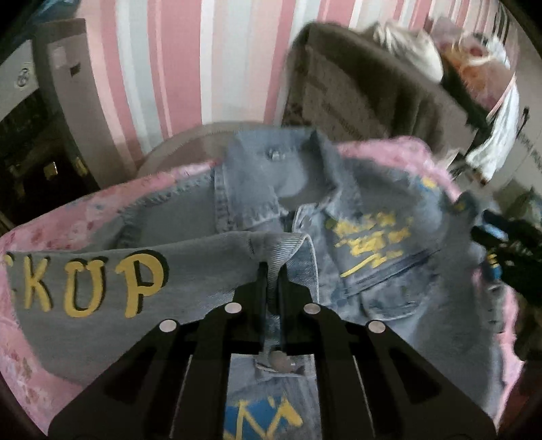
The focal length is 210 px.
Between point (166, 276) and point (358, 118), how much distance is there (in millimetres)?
539

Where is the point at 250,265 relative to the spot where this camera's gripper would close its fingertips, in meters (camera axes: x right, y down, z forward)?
(-0.014, 0.000, 0.016)

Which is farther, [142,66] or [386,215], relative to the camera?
[142,66]

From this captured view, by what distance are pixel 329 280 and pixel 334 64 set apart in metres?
0.539

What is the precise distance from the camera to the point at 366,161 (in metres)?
0.283

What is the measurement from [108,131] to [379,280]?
2.601 ft

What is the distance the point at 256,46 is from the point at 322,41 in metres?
0.206

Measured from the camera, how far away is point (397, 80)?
314 millimetres

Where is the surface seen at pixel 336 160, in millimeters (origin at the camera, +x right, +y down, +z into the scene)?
(85, -73, 256)

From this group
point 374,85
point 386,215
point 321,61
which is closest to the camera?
point 386,215

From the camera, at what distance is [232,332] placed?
68 millimetres

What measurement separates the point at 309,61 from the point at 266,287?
0.697m

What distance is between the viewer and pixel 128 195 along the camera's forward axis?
0.222 metres

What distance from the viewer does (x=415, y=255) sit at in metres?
0.215

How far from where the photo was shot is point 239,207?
207 millimetres

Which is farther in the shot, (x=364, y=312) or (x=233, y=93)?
(x=233, y=93)

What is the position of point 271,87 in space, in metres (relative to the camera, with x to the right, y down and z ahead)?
(0.004, -0.465, 0.650)

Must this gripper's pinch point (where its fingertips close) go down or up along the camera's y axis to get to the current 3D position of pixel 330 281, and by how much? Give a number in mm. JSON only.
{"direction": "down", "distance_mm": 24}

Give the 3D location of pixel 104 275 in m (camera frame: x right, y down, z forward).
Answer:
(-0.147, 0.052, 0.136)

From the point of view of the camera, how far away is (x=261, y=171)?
230 millimetres

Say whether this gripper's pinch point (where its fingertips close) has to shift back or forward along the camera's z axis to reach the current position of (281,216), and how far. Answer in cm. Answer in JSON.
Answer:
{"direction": "forward", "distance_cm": 7.6}

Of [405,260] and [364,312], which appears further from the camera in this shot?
[405,260]

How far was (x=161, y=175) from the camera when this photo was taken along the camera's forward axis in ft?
0.814

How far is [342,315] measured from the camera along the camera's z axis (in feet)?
0.535

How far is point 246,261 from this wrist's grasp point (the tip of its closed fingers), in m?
0.024

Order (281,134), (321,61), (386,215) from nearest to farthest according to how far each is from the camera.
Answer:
(386,215), (281,134), (321,61)

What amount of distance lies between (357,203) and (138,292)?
0.828 ft
